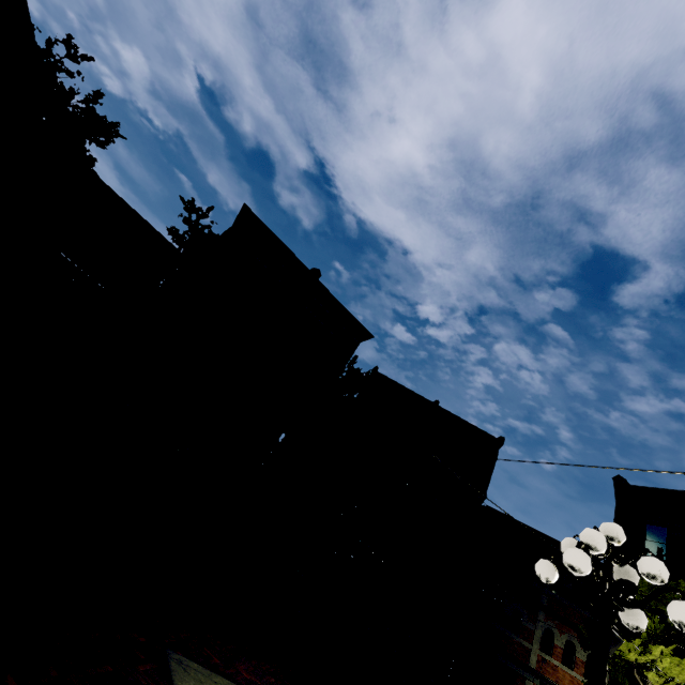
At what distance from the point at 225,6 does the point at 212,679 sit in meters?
114

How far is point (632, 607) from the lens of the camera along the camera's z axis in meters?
3.46

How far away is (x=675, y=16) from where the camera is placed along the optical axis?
262 ft

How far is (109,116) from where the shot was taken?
251 feet

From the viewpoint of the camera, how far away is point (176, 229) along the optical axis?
13.5 meters

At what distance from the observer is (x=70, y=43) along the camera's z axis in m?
11.0

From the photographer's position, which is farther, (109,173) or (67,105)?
(109,173)

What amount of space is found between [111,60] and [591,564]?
358 feet

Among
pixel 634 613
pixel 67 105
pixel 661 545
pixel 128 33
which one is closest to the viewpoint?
pixel 634 613

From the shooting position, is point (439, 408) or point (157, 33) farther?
point (157, 33)

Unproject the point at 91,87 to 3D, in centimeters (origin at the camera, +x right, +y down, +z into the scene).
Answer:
(-5423, -5515, 7400)

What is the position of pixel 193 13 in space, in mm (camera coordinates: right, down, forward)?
(-33949, -74833, 77875)

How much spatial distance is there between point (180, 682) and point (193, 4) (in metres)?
113

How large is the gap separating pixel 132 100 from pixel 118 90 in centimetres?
287

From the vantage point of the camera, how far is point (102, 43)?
73375mm

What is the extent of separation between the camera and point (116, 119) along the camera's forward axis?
253 ft

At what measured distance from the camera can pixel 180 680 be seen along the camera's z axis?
401cm

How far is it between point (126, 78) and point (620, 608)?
108 meters

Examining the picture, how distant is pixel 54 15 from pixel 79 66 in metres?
8.52

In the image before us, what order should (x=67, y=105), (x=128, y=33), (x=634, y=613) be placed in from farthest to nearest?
(x=128, y=33) > (x=67, y=105) > (x=634, y=613)

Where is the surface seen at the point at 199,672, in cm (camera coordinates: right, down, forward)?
(-186, 430, 446)

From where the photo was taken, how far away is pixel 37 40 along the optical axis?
68688 millimetres

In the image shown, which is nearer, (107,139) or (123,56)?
(107,139)
